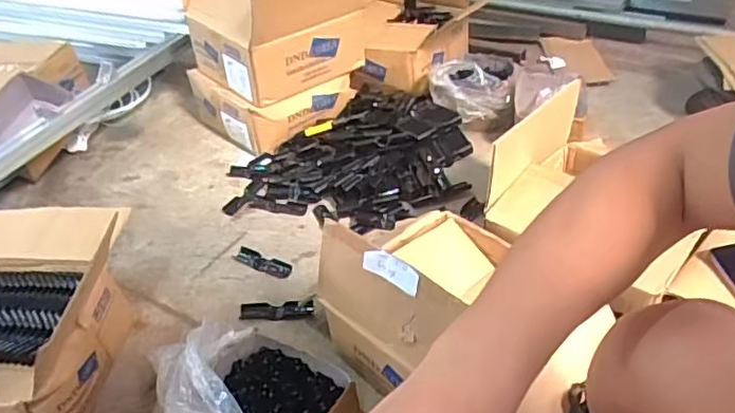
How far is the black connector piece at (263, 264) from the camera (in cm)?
119.0
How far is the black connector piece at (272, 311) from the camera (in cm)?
108.7
